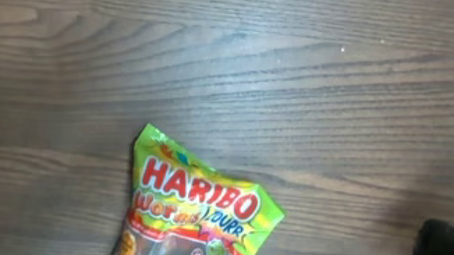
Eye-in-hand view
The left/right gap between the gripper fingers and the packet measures 29 millimeters right.
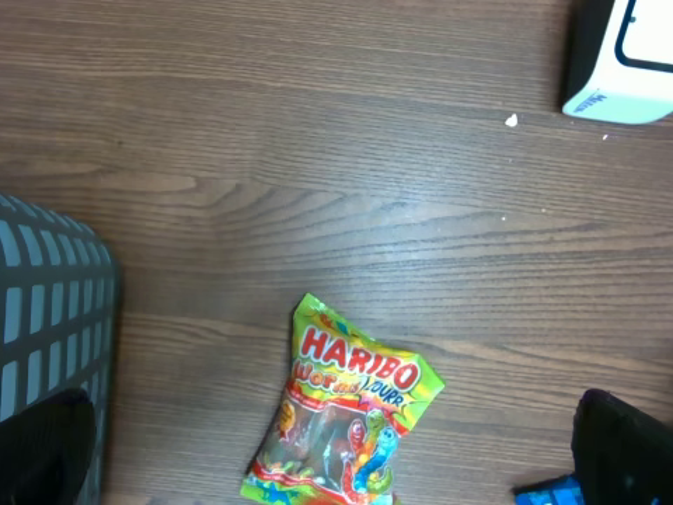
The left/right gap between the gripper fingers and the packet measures 29 millimeters right.
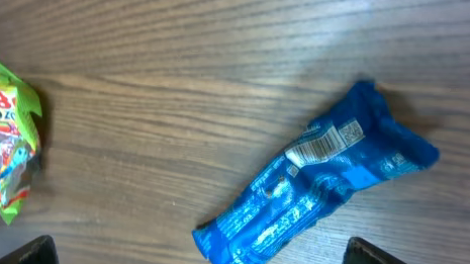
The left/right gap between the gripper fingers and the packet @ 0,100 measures 200 millimeters left.
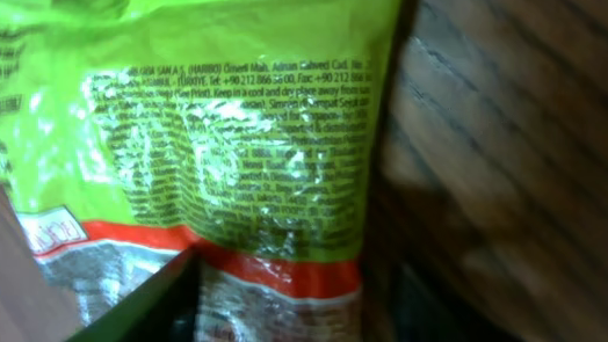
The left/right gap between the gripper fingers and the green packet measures 29 millimeters left.
